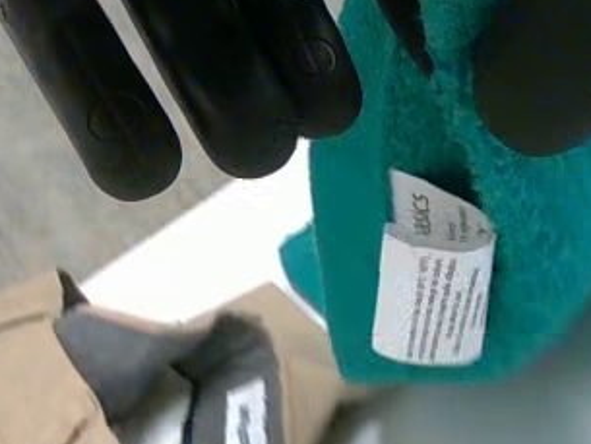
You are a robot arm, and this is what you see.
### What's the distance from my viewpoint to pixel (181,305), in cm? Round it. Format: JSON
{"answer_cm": 52}

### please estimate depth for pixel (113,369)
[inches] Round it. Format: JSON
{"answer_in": 11}

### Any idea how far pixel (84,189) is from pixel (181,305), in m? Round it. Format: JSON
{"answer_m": 0.19}

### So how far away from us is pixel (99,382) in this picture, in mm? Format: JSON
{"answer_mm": 283}

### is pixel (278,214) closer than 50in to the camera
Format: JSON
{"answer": true}

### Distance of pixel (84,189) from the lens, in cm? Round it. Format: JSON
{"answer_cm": 65}

